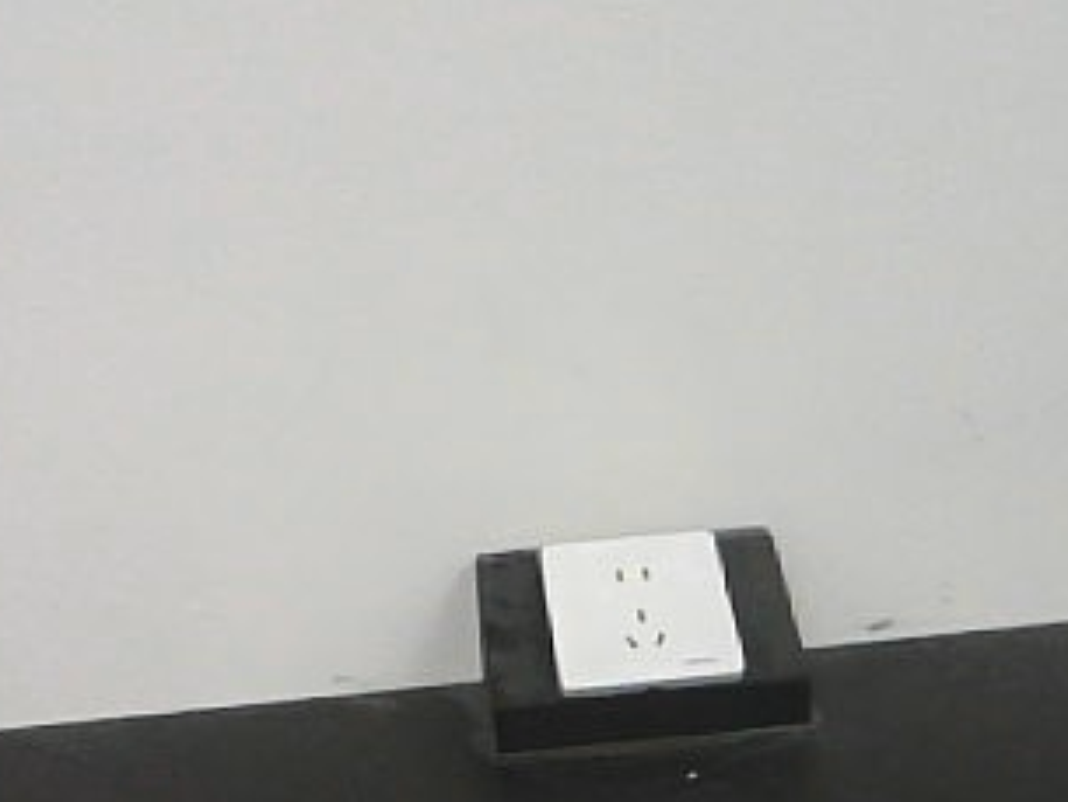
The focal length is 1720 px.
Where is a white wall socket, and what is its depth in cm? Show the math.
Position in the image: (635, 600)
Endpoints: (550, 622), (731, 602)
Size in the image = √((731 - 550)² + (622 - 602)²) = 182 px
Actual size ≈ 8.5 cm
Distance from the camera = focal length · actual size / size in the image = 1720 · 8.5 / 182 = 80.3 cm
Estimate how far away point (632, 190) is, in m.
0.78
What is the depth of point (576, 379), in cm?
81.7
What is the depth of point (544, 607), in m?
0.81
